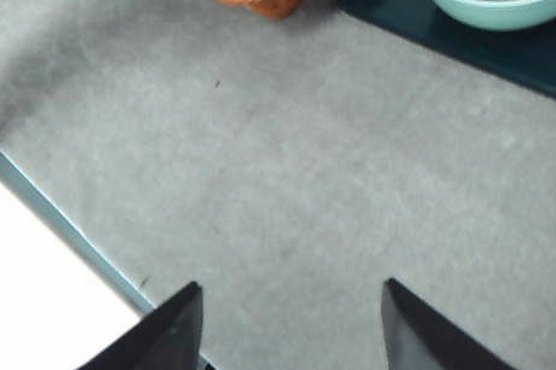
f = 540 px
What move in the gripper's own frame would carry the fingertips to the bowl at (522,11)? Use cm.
Right: 12.9 cm / up: 4.3 cm / forward: 21.2 cm
